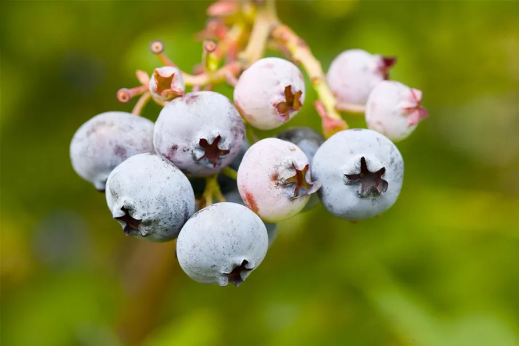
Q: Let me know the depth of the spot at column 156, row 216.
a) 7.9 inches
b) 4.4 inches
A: b)
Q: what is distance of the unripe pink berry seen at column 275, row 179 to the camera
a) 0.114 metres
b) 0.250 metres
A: a)
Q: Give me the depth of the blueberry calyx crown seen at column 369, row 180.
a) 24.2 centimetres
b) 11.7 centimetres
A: b)
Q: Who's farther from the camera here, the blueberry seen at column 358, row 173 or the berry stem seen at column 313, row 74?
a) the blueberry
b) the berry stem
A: b)
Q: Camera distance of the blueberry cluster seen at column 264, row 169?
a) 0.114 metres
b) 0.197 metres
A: a)
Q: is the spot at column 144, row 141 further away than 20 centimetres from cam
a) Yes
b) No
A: b)
